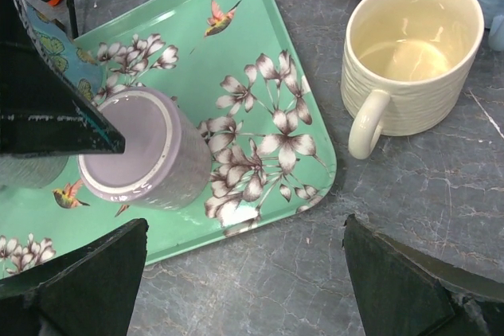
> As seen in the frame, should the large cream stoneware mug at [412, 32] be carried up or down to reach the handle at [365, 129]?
down
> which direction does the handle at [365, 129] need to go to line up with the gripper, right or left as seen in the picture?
left
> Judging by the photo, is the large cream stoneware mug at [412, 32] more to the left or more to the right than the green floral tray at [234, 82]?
right
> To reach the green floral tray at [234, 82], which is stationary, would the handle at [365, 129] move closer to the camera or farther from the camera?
farther
